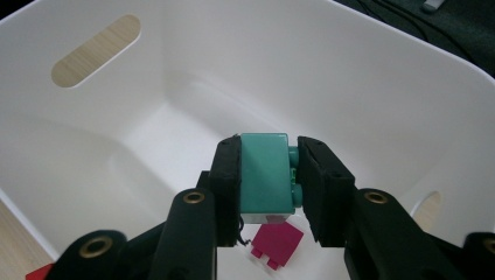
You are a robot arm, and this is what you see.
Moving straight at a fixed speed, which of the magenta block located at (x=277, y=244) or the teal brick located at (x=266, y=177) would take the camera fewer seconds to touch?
the teal brick
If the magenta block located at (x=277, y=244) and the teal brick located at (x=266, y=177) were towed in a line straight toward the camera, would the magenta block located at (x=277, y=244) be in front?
no
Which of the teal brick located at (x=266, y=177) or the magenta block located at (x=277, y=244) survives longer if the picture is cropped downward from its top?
the magenta block
